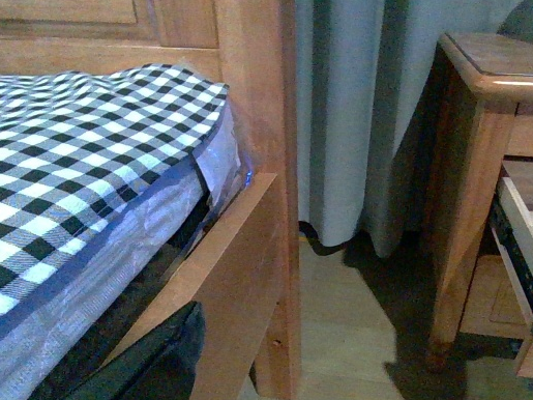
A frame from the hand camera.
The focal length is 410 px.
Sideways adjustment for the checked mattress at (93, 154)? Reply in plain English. To be in line with the checked mattress at (93, 154), the fingertips should slide 14.7 centimetres to the left.
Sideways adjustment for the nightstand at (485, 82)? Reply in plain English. To be in line with the nightstand at (485, 82), the fingertips should slide 15.2 centimetres to the right.
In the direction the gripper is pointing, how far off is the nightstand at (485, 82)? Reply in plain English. Looking down the gripper's axis, the fingertips are behind the nightstand at (485, 82) by 36.6 centimetres.
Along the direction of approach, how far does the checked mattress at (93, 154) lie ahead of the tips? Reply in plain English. For the fingertips to be even with the checked mattress at (93, 154), the arm must advance 15.4 centimetres.
